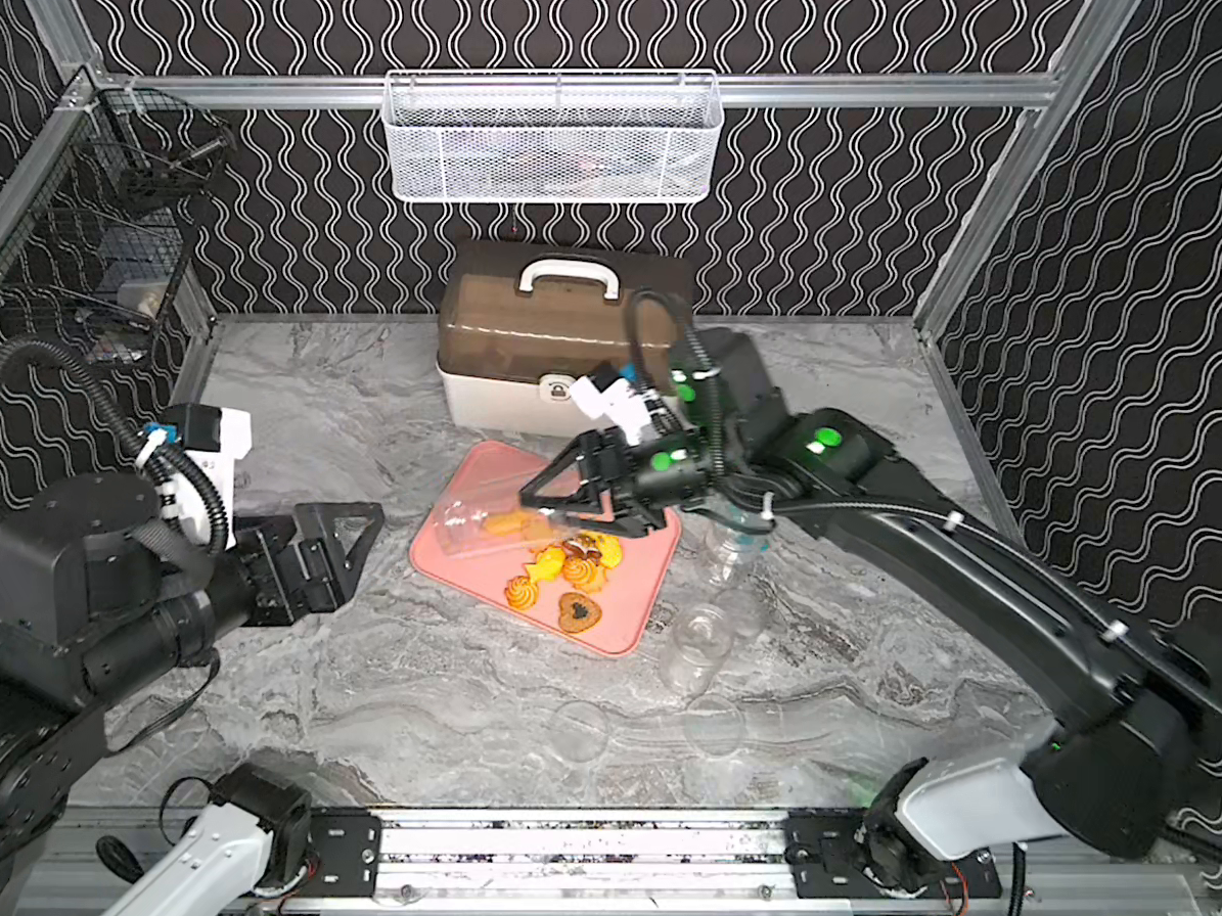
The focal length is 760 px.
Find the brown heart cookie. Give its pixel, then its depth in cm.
(575, 611), 90.9 cm
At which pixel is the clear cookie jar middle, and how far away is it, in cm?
(700, 639), 89.8 cm
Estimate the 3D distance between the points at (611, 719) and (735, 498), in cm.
41.4
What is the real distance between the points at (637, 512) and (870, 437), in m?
0.18
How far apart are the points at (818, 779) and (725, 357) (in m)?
0.54
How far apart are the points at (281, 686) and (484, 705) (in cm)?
23.3
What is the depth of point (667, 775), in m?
0.81
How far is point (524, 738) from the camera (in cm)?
83.3
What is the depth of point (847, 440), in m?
0.53
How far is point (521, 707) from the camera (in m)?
0.85
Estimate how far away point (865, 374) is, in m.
1.17
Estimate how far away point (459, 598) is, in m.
0.93
